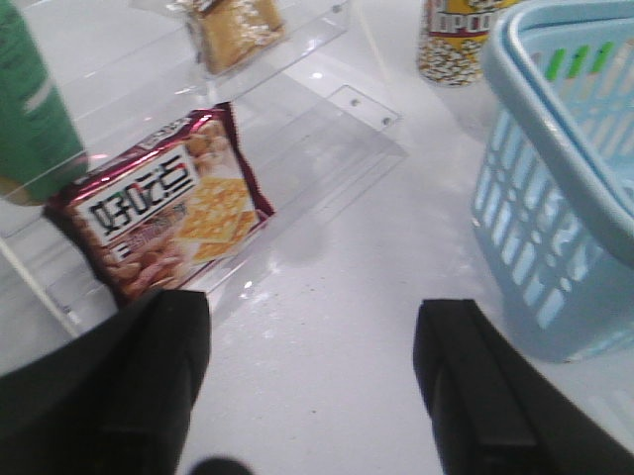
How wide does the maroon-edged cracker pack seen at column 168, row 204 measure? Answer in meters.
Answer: 0.138 m
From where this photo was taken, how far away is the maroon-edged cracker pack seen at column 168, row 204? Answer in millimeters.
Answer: 351 mm
